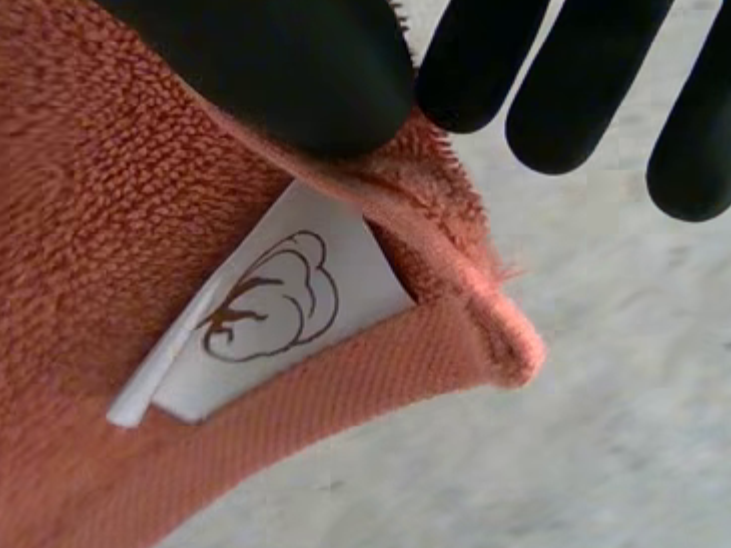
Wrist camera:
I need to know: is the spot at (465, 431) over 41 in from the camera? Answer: no
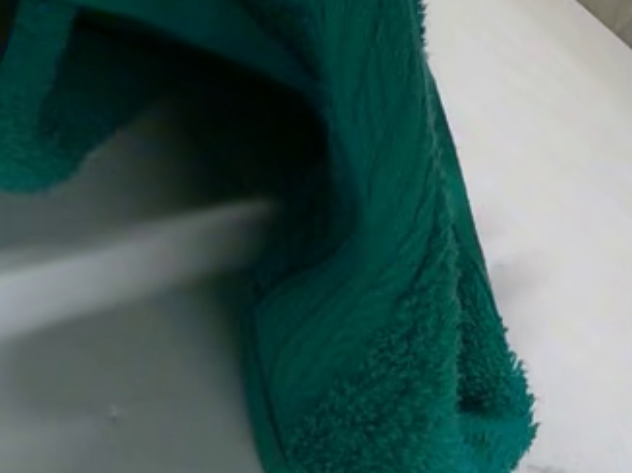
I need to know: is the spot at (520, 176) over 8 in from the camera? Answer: yes
